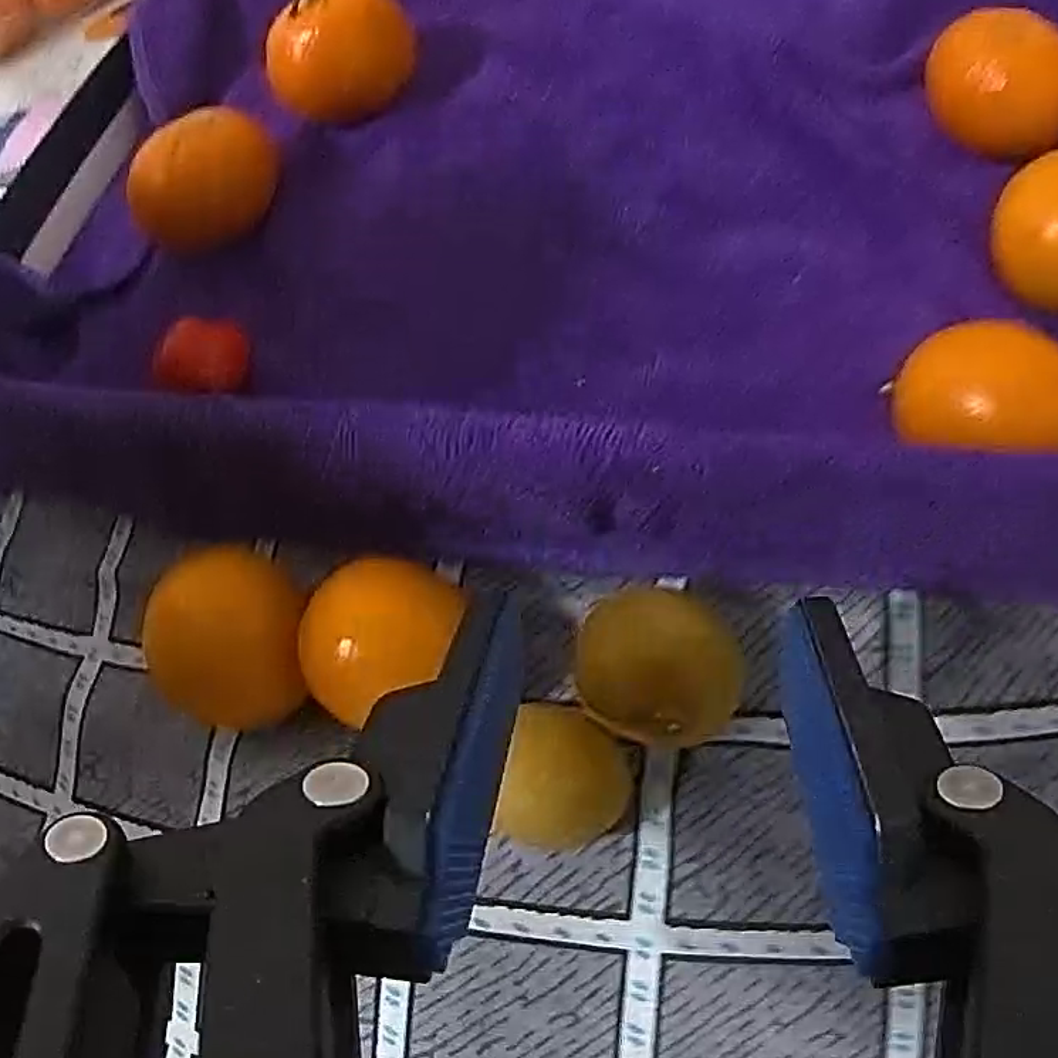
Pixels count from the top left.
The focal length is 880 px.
The small yellow-green fruit at (661,661) width in centimeters? 2.8
What distance is the checked blanket at (913,1009) from the camera at in centimeters? 11.0
Report the point-to-point distance between the checked blanket at (913,1009) and the small yellow-green fruit at (661,661). Give it in centimeters. 7.2
